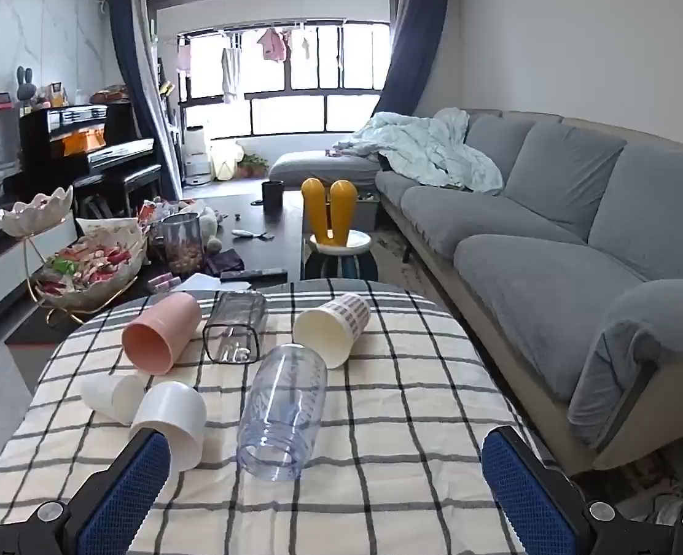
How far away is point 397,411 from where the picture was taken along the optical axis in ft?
1.21

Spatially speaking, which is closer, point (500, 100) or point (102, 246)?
point (102, 246)

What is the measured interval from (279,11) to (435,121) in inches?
93.41

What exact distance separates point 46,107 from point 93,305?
6.983 feet

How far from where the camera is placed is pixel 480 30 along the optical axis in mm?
2490

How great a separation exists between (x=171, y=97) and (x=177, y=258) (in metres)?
3.92

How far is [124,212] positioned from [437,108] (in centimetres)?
275.4

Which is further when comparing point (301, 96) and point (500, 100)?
point (301, 96)

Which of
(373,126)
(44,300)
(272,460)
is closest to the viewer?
(272,460)

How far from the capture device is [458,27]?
282.1 centimetres

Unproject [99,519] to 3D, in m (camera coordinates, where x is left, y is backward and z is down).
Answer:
(0.049, -0.054, 0.048)

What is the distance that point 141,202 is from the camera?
2.74 meters

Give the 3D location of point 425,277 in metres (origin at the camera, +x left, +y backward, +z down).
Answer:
(-0.408, -1.820, -0.003)

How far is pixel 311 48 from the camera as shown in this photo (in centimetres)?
389.3

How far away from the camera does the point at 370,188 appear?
246.1 cm

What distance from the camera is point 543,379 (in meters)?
0.70

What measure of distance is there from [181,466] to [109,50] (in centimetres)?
399.5

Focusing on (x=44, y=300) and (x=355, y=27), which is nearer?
(x=44, y=300)

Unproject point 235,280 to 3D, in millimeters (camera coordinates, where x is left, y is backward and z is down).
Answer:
(242, -846, 4)

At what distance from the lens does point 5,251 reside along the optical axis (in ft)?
4.45

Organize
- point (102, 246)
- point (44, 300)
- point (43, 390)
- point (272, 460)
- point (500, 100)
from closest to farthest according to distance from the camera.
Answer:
point (272, 460)
point (43, 390)
point (44, 300)
point (102, 246)
point (500, 100)

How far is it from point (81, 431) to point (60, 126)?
8.353 ft

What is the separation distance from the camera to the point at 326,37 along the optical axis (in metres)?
3.85
